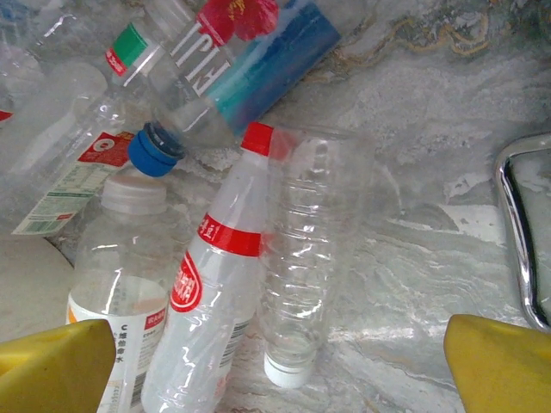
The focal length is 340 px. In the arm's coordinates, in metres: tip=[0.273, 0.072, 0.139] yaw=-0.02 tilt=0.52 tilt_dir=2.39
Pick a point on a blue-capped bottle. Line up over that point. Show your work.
Blue-capped bottle: at (215, 86)
Going straight down, the gripper lands at: (357, 245)
Offset right in the picture ≈ -0.064 m
Offset up in the picture ≈ 0.090 m
Picture right, in the arm's axes = (cos(yaw), sin(yaw)) = (cos(-0.02), sin(-0.02)) = (1.000, -0.020)
Picture up, in the arm's axes = (-sin(yaw), cos(yaw)) = (0.020, 1.000)
Move = offset right · picture right + offset up · picture up = -0.064 · (1.000, -0.020) + 0.090 · (0.020, 1.000) = (-0.062, 0.091) m
Goal = tip + move = (0.273, 0.072) + (-0.062, 0.091) = (0.211, 0.163) m
Distance to move = √((-0.062)² + 0.091²) = 0.110 m
Lined up to begin with (within 0.02 m)? 0.110 ≥ 0.02, so no
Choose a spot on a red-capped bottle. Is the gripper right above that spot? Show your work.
Red-capped bottle: at (215, 292)
Going straight down, the gripper lands at: (357, 245)
Offset right in the picture ≈ -0.077 m
Offset up in the picture ≈ -0.026 m
Picture right, in the arm's axes = (cos(yaw), sin(yaw)) = (cos(-0.02), sin(-0.02)) = (1.000, -0.020)
Picture up, in the arm's axes = (-sin(yaw), cos(yaw)) = (0.020, 1.000)
Move = offset right · picture right + offset up · picture up = -0.077 · (1.000, -0.020) + (-0.026) · (0.020, 1.000) = (-0.078, -0.024) m
Goal = tip + move = (0.273, 0.072) + (-0.078, -0.024) = (0.195, 0.048) m
Distance to move = √((-0.078)² + (-0.024)²) = 0.082 m
Lined up (within 0.02 m)? 0.082 ≥ 0.02, so no
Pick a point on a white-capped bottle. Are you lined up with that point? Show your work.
White-capped bottle: at (120, 258)
Going straight down, the gripper lands at: (357, 245)
Offset right in the picture ≈ -0.159 m
Offset up in the picture ≈ -0.013 m
Picture right, in the arm's axes = (cos(yaw), sin(yaw)) = (cos(-0.02), sin(-0.02)) = (1.000, -0.020)
Picture up, in the arm's axes = (-sin(yaw), cos(yaw)) = (0.020, 1.000)
Move = offset right · picture right + offset up · picture up = -0.159 · (1.000, -0.020) + (-0.013) · (0.020, 1.000) = (-0.159, -0.010) m
Goal = tip + move = (0.273, 0.072) + (-0.159, -0.010) = (0.114, 0.062) m
Distance to move = √((-0.159)² + (-0.010)²) = 0.159 m
Lined up (within 0.02 m)? 0.159 ≥ 0.02, so no
